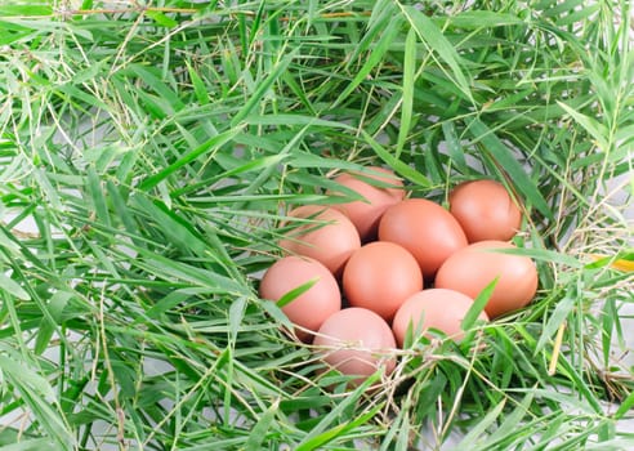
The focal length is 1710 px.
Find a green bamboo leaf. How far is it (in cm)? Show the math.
Position in the image: (407, 90)
Endpoints: (397, 157), (413, 28)
Size in pixels = sqrt((413 - 397)^2 + (157 - 28)^2) = 130 px
Physical size: about 7.3 cm
Distance from the camera = focal length * physical size / size in pixels = 1710 * 7.3 / 130 = 96.0 cm
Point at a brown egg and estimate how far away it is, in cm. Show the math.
Position in the image: (486, 271)
Endpoints: (443, 264), (536, 286)
Size in pixels = sqrt((536 - 443)^2 + (286 - 264)^2) = 96 px
Physical size: about 5.6 cm
Distance from the camera = focal length * physical size / size in pixels = 1710 * 5.6 / 96 = 99.8 cm
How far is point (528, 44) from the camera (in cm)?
107.4
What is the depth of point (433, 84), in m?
1.085
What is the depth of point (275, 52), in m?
1.032
